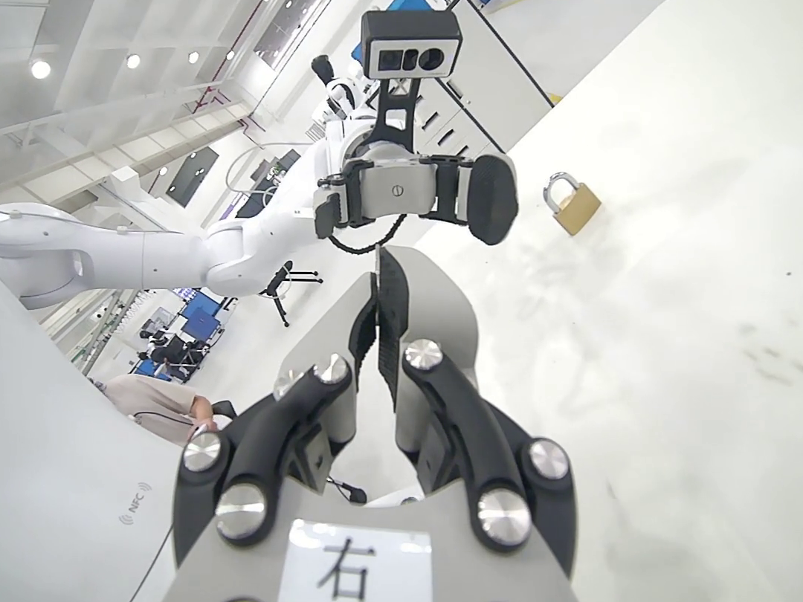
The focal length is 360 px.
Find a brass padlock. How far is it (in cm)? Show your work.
Pixel: (578, 208)
Endpoints: (554, 215), (585, 184)
Apparent size = sqrt((585 - 554)^2 + (215 - 184)^2) = 44 px
Physical size: about 4.2 cm
Depth = focal length * physical size / apparent size = 360 * 4.2 / 44 = 34.4 cm
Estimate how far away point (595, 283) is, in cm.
30.7
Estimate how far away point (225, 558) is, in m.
0.053
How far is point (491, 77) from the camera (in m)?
1.784
